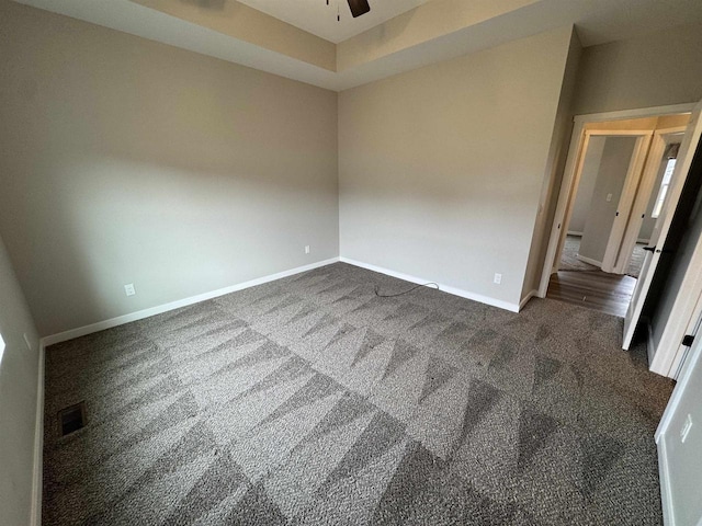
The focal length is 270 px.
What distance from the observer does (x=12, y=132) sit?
6.51 ft

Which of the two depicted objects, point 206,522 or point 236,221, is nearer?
point 206,522

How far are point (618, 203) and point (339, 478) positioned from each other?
5.43 metres

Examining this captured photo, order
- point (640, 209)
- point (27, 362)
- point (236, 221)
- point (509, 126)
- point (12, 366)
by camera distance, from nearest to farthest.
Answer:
point (12, 366) → point (27, 362) → point (509, 126) → point (236, 221) → point (640, 209)

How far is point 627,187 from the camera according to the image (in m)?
3.97

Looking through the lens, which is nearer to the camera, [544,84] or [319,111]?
[544,84]

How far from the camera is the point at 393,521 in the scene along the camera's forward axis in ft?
3.78

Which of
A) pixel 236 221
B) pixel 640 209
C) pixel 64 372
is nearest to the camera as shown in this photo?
pixel 64 372

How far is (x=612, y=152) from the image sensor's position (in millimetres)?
4438

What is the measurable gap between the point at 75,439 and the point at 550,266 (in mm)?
4342

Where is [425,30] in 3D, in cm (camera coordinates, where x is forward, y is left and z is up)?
(241, -66, 208)

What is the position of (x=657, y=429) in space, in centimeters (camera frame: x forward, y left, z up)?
(150, -170, -92)

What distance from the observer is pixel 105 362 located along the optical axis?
2.14 m

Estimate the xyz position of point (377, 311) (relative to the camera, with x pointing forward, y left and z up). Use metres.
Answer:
(2.96, -0.29, -0.53)

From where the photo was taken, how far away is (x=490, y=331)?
8.44 feet

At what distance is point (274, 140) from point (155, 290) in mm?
2225

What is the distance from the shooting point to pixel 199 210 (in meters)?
2.98

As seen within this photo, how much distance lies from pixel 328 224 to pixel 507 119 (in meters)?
2.69

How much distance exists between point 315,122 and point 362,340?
3.09 metres

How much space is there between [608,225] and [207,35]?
5926mm

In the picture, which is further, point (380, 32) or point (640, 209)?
point (640, 209)

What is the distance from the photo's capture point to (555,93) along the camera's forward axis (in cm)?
234

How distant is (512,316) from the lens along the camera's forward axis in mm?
2855
